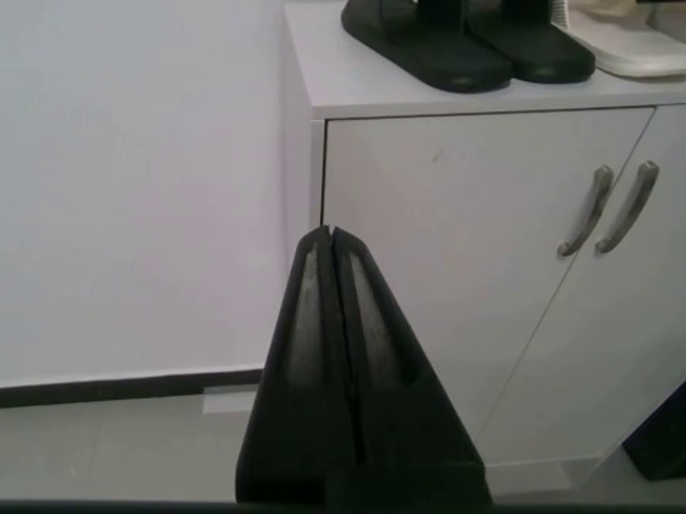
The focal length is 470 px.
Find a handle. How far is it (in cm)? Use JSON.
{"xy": [648, 172], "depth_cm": 39.8}
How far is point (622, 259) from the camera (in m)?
0.485
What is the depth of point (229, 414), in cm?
101.9
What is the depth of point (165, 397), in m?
1.039
